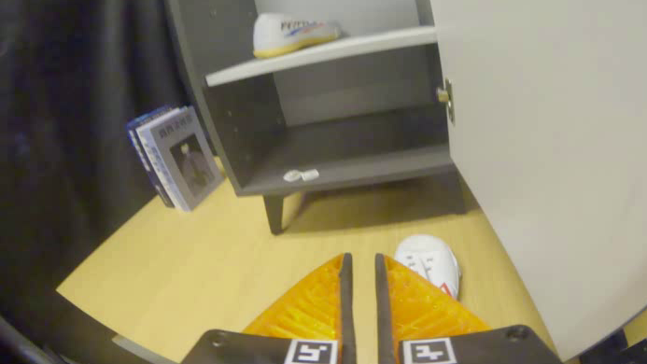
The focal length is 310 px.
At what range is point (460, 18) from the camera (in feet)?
0.753

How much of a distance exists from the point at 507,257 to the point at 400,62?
20.01 inches

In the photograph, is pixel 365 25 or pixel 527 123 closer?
pixel 527 123

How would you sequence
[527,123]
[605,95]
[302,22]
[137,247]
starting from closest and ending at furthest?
[605,95] → [527,123] → [302,22] → [137,247]

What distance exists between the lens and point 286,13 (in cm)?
55.8

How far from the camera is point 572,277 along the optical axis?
0.142 metres

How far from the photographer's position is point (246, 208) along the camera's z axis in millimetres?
681

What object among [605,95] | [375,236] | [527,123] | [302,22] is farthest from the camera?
[375,236]

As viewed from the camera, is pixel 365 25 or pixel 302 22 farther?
pixel 365 25

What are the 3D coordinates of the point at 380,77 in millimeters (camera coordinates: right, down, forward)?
(126, -268, 644)

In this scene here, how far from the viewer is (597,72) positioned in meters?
0.086

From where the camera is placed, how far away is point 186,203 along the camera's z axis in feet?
2.363

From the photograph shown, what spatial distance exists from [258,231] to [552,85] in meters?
0.568

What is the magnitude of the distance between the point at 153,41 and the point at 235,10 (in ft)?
1.867

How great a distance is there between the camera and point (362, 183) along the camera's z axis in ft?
1.496

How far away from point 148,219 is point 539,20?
86.7 centimetres

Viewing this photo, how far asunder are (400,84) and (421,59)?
0.083m

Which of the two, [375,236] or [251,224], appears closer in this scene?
[375,236]

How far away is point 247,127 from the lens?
538 millimetres

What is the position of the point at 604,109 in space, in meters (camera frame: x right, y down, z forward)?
(0.125, -0.031, 0.090)

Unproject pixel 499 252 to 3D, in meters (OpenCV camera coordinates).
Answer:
(0.257, 0.133, 0.397)

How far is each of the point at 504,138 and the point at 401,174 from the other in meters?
0.224

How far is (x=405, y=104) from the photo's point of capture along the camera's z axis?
673 mm
